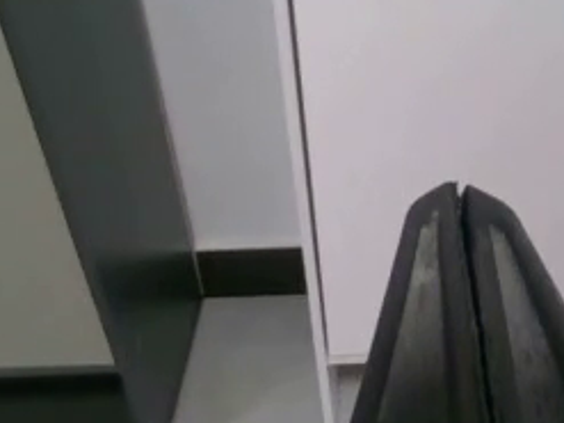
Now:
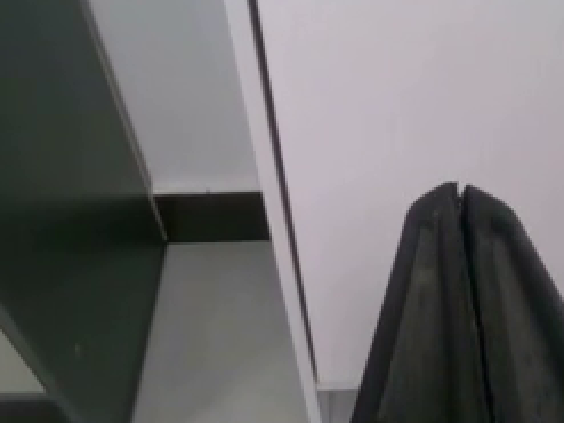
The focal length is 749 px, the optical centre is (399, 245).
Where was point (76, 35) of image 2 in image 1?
[151, 112]
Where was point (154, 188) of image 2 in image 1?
[197, 245]
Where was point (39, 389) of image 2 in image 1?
[114, 369]
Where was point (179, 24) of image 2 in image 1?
[226, 108]
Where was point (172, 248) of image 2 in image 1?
[207, 301]
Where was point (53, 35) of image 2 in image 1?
[138, 106]
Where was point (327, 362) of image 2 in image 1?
[335, 337]
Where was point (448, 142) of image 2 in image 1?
[418, 134]
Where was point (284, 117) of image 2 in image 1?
[308, 114]
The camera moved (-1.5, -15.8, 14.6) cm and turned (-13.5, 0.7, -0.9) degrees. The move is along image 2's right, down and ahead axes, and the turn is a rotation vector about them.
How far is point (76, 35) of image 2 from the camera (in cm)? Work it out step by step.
In image 1: (151, 112)
Lens distortion: small
Corrected for the turn = (151, 112) rotated by (13.5, -0.7, 0.9) degrees = (125, -87)
Shift in y = -87 - 35 = -122 px
Pixels from centre = -87 - 245 = -332 px
Depth = (focal length * move down - pixels from centre * move ahead) / shift = (749 * (-15.8) - (-332) * 14.6) / (-122) = (-11834.2 - (-4847.2)) / (-122) = -6987 / (-122) = 57.3 cm
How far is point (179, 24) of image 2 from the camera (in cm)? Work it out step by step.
In image 1: (226, 108)
Lens distortion: small
Corrected for the turn = (226, 108) rotated by (13.5, -0.7, 0.9) degrees = (207, -90)
Shift in y = -90 - 24 = -114 px
Pixels from centre = -90 - 245 = -335 px
Depth = (focal length * move down - pixels from centre * move ahead) / shift = (749 * (-15.8) - (-335) * 14.6) / (-114) = (-11834.2 - (-4891)) / (-114) = -6943.2 / (-114) = 60.9 cm
